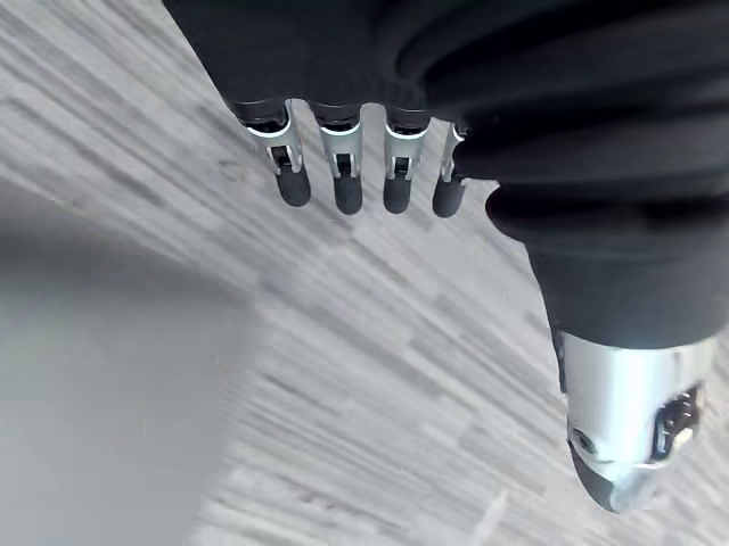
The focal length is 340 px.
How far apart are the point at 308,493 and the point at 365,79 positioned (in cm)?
65.5

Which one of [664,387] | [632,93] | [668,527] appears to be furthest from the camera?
[668,527]

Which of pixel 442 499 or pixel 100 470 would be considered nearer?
pixel 100 470

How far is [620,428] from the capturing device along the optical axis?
145mm

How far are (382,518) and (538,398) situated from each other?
40.9 centimetres

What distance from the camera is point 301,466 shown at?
1.862 feet

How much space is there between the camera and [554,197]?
62 millimetres

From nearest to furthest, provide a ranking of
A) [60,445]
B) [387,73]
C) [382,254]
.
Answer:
[387,73] → [60,445] → [382,254]

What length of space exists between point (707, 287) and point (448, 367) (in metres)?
0.624

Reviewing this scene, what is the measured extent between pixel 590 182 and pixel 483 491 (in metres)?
0.842

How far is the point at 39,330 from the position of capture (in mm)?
375

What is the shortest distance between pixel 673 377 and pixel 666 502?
1.240 meters

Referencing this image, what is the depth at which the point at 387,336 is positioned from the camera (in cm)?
60.6

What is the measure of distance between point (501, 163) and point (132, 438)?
527mm

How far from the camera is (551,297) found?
81 mm

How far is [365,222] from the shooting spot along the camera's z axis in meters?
0.563

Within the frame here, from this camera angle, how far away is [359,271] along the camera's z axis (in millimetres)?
570

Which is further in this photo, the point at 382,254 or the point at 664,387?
the point at 382,254

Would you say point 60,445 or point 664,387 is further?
point 60,445

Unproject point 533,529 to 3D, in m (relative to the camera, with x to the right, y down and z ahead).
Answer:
(0.365, 0.571, 0.798)

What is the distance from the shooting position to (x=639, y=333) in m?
0.077

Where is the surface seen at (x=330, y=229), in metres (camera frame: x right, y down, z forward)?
(-0.072, -0.088, 0.541)

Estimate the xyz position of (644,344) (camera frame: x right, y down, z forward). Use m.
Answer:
(0.064, 0.014, 0.082)
